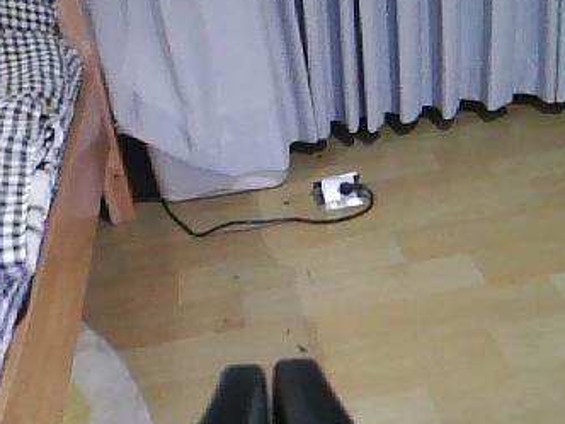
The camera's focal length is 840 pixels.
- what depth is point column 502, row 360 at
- Looks like 149.3 cm.
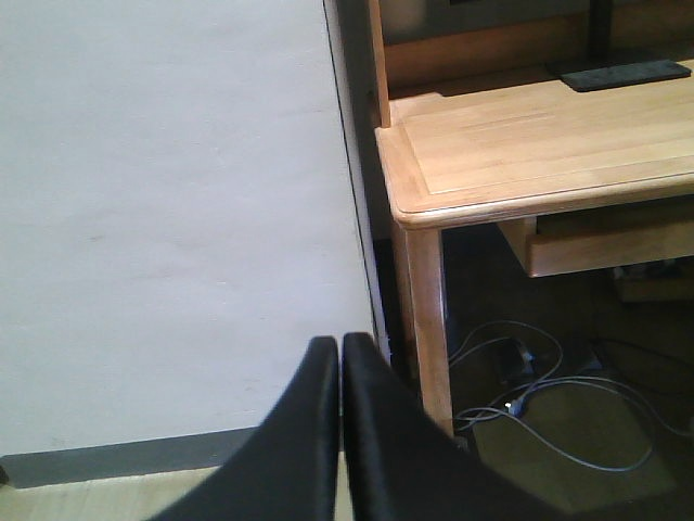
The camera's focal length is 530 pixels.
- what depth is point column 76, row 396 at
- Looks like 113.9 cm.
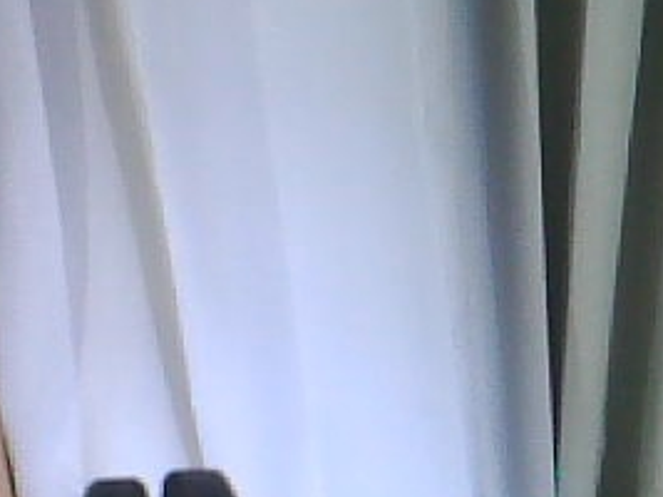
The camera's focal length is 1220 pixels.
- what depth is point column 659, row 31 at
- Looks like 110.9 cm.
